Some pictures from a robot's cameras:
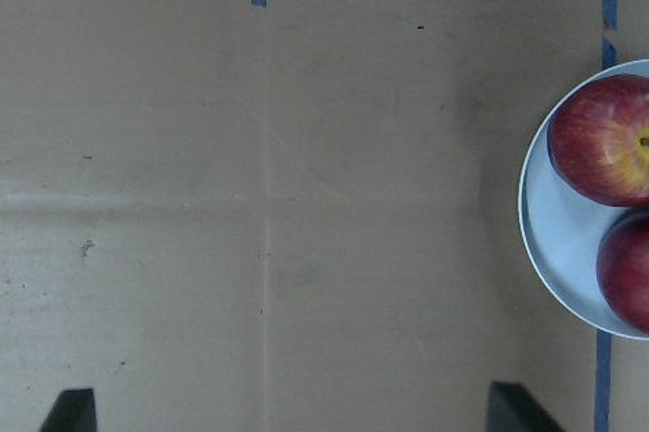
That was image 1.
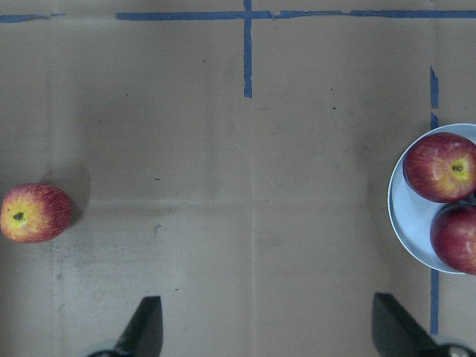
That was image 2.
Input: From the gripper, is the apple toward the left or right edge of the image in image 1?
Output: right
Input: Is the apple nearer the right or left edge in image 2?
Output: left
